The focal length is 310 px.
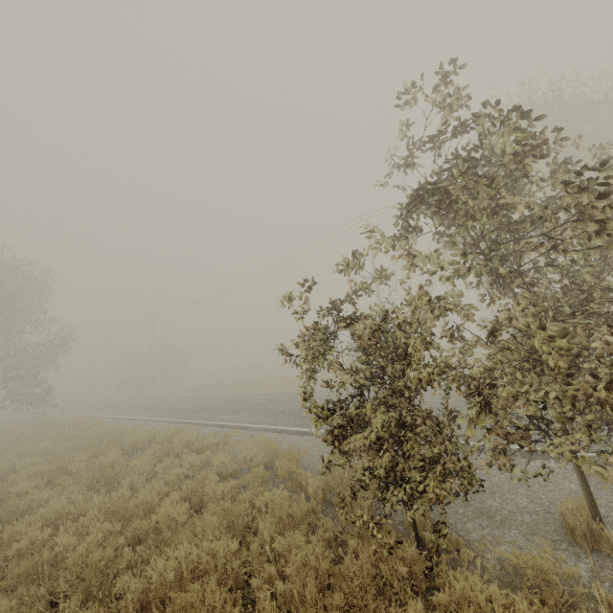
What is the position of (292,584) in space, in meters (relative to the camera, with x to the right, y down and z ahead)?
(-0.17, 3.41, 3.76)

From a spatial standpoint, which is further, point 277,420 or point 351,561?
point 277,420

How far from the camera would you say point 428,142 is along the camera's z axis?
388 cm

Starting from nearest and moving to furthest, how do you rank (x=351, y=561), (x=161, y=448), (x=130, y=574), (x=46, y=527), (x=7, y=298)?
(x=351, y=561) → (x=130, y=574) → (x=46, y=527) → (x=161, y=448) → (x=7, y=298)

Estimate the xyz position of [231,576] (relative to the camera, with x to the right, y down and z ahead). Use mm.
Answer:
(-1027, 3684, 4188)

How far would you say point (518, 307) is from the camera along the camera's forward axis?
3.08 m

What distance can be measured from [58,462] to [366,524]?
37.1ft

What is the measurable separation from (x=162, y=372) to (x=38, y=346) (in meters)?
23.4

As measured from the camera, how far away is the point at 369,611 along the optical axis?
10.4 ft

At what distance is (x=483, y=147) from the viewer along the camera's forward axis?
364 cm

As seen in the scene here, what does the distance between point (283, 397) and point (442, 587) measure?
14668 millimetres

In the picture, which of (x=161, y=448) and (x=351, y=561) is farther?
(x=161, y=448)

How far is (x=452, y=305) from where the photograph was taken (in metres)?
3.29

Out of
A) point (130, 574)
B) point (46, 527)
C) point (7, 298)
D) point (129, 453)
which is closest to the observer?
point (130, 574)

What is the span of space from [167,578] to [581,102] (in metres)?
23.9

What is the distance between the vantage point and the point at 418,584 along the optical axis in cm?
362

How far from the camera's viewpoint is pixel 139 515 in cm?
615

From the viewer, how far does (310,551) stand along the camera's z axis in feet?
12.7

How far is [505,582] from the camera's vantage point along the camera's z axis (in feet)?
11.5

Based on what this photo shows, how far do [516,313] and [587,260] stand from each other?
2139 mm

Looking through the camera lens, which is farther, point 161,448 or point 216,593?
point 161,448

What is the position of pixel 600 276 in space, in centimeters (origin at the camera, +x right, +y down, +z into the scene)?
(422, -43, 441)
